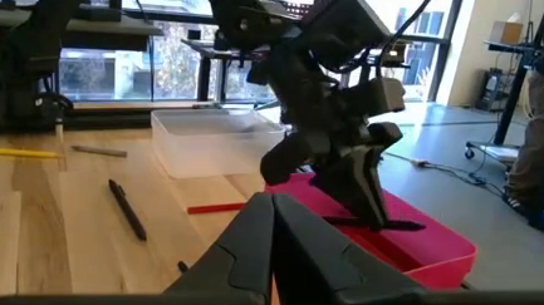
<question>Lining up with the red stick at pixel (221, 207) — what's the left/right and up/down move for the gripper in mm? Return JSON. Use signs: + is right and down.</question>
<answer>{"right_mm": -30, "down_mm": 202}</answer>
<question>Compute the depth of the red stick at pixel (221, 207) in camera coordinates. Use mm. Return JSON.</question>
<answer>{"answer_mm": 505}</answer>
